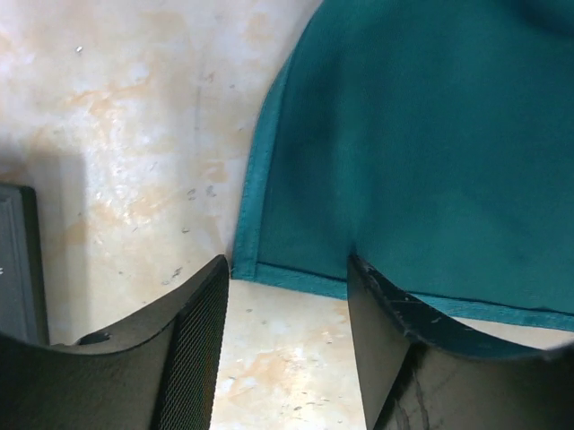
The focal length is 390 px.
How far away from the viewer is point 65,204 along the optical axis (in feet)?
0.476

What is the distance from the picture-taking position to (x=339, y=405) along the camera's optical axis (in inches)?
7.22

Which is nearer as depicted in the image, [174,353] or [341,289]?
[174,353]

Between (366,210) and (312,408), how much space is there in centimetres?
10.5

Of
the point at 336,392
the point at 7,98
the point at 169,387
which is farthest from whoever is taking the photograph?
the point at 336,392

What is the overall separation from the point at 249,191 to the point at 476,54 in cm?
8.6

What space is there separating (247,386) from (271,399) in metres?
0.014

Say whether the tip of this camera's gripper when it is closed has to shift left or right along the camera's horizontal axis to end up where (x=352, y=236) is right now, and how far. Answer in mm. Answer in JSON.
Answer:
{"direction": "right", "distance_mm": 25}

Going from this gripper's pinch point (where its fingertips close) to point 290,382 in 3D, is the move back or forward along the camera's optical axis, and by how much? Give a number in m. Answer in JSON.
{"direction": "forward", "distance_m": 0.029}

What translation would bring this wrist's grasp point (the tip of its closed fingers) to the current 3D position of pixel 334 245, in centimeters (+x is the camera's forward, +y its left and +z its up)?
(-0.1, -1.8, 0.8)

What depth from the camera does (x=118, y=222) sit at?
0.148 meters

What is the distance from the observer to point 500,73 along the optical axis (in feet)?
0.402

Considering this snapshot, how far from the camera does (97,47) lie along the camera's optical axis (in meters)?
0.123

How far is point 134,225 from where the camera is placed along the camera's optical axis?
0.148m

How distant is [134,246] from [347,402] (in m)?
0.121

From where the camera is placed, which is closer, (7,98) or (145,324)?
(145,324)

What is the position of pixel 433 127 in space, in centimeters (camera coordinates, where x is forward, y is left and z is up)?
(13.0, -4.9, 2.9)

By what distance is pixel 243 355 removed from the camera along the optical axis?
6.78 inches

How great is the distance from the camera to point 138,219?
147 millimetres

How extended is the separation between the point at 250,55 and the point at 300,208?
0.179ft

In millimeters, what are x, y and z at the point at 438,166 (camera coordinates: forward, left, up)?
(135, -53, 17)

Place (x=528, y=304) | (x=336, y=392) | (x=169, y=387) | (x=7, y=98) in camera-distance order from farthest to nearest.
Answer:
(x=336, y=392) → (x=528, y=304) → (x=7, y=98) → (x=169, y=387)

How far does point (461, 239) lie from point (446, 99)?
0.175ft

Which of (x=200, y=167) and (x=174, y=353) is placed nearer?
(x=174, y=353)

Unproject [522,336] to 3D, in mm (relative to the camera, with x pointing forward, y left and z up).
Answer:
(165, -101, -52)

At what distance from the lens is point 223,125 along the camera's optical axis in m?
0.132

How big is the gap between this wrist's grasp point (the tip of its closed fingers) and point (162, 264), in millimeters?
50
